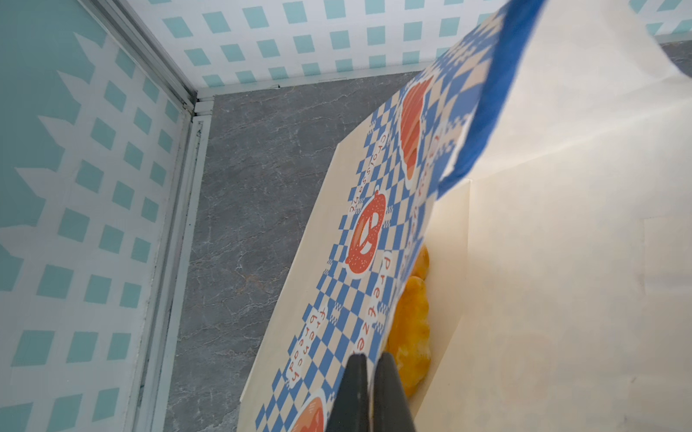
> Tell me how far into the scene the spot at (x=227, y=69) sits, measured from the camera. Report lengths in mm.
520 mm.
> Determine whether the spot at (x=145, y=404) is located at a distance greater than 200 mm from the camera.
Yes.
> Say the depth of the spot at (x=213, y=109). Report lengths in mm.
508 mm.
